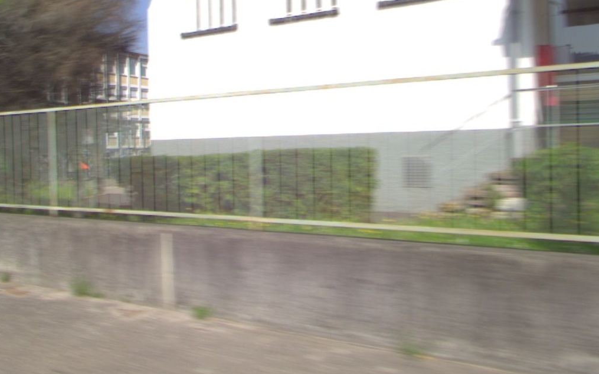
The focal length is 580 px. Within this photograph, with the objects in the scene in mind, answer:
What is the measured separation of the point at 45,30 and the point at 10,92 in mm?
1123

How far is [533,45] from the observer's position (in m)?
8.24

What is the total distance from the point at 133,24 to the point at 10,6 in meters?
1.34

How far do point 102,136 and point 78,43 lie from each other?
3.14 ft

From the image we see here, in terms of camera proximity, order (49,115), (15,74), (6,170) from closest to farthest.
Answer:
1. (15,74)
2. (6,170)
3. (49,115)

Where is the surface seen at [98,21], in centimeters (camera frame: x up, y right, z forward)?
(166, -210, 583)

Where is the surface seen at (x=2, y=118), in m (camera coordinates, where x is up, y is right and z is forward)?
(0.73, -3.35, 6.28)

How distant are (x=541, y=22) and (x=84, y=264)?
7.40 meters

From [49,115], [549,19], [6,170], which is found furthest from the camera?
[549,19]

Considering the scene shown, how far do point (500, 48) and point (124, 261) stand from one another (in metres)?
5.96

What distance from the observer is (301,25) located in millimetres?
9739

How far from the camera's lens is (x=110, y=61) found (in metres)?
6.11

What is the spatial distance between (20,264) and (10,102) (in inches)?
69.6

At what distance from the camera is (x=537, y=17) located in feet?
28.0

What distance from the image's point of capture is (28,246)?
584 centimetres

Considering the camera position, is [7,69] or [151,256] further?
[7,69]

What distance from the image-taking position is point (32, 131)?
6065mm

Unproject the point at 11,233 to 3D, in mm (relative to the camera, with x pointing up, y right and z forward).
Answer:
(-480, -3053, 5963)

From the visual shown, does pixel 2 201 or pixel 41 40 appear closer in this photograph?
pixel 41 40

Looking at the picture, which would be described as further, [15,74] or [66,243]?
[15,74]

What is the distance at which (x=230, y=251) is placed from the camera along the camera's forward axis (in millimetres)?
4577

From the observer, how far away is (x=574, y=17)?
14.1 m

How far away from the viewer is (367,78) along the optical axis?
9.26 meters
